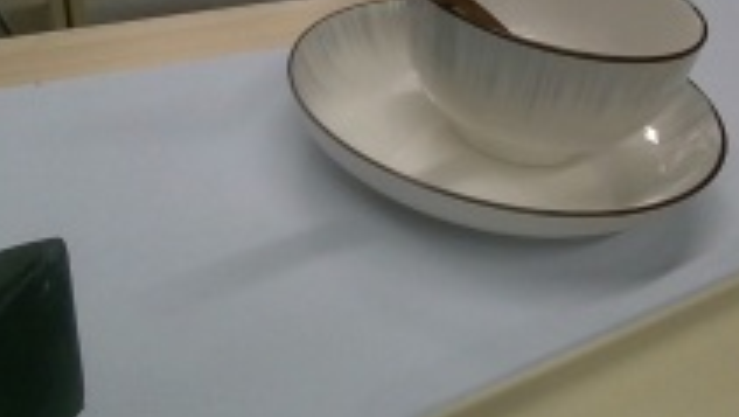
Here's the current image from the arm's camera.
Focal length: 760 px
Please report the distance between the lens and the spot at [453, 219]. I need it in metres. I'd say 0.265 metres.
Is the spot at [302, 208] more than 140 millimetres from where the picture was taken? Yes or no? yes
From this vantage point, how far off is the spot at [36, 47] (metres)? Roughly 0.413 metres.
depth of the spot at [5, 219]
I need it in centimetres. It's about 26.2 centimetres away.
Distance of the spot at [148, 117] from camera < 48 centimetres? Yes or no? yes
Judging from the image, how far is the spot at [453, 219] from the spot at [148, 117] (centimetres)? That's roughly 14.5 centimetres.
